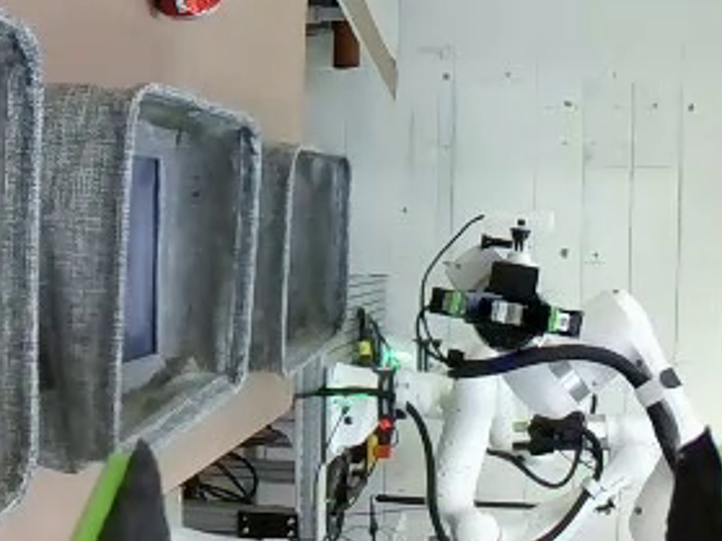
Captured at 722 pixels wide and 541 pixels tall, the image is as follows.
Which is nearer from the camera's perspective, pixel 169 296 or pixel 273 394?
pixel 169 296

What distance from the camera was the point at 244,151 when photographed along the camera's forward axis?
75.0cm

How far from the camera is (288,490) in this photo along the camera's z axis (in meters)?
2.198

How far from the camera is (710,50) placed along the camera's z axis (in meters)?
3.294

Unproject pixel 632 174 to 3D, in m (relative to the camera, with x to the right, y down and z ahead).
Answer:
(1.005, -0.348, 3.359)

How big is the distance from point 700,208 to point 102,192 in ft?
10.404

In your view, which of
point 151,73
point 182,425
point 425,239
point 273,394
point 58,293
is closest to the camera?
point 58,293

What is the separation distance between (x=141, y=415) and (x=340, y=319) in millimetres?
531

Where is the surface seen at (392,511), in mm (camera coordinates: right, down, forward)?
(84, 658, 2507)

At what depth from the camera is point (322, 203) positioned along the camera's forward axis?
44.02 inches

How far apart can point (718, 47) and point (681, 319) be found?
1.030 m

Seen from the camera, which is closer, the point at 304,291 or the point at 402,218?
the point at 304,291

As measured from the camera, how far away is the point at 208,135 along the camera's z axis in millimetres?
749

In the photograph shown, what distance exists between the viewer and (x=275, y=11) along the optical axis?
107.9cm

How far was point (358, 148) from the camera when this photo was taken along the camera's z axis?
352.5cm

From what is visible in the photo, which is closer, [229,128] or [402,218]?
[229,128]

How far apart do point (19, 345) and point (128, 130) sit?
0.434ft

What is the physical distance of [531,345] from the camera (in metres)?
0.953

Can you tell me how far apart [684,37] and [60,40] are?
315.2 centimetres

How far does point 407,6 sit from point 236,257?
2929 mm

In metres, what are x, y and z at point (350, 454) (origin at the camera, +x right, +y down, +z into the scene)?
(-0.024, 0.425, 2.142)

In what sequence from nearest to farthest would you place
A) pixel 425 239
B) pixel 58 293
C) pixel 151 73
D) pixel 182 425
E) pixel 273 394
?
1. pixel 58 293
2. pixel 182 425
3. pixel 151 73
4. pixel 273 394
5. pixel 425 239

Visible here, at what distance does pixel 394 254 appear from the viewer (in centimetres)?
349.1
